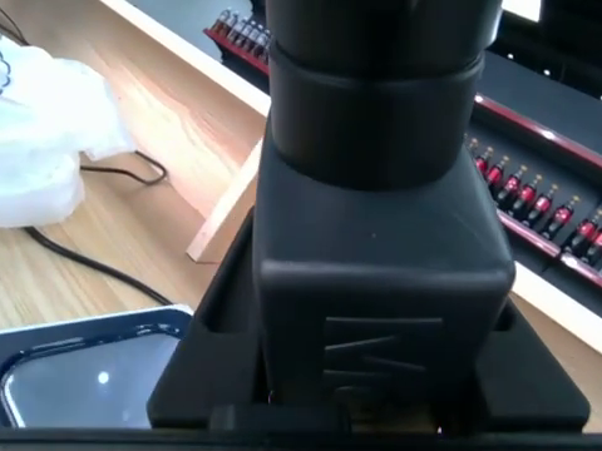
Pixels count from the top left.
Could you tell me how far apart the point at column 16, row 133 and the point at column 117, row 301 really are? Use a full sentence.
The straight-line distance between the point at column 16, row 133 and the point at column 117, row 301 is 10.8 centimeters.

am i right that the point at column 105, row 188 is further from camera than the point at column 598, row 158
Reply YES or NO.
NO.

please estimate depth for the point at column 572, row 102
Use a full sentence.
Seen from the camera, the point at column 572, row 102 lies at a depth of 167.0 centimeters.

